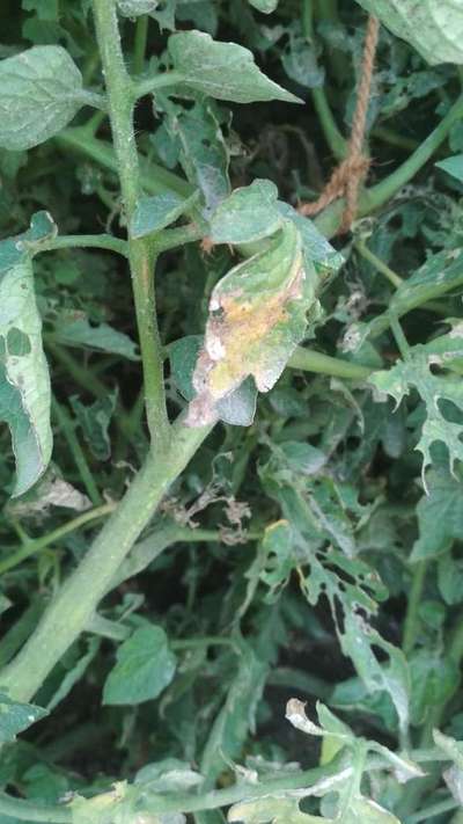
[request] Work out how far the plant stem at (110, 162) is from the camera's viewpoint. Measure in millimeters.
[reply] It's roughly 535 millimeters from the lens.
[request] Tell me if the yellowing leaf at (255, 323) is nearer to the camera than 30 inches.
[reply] yep
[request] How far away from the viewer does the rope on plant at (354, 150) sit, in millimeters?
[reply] I'd say 558 millimeters.
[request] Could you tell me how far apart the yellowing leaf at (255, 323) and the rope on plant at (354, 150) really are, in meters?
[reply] It comes to 0.163 meters.
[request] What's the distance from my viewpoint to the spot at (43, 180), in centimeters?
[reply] It's roughly 62.5 centimeters from the lens.
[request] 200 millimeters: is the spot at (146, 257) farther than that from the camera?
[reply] yep
